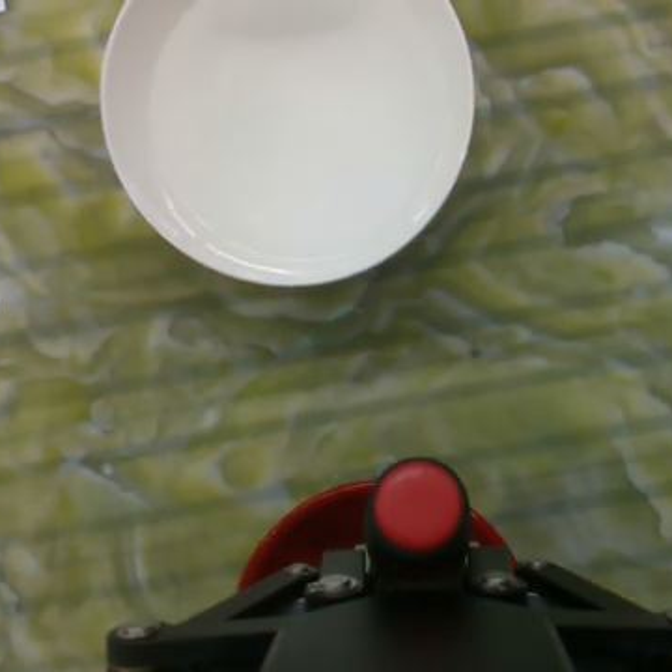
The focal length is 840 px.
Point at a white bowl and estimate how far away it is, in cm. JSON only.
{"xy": [288, 103], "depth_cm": 47.5}
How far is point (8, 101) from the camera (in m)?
0.494
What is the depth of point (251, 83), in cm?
47.2
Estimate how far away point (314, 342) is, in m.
0.504
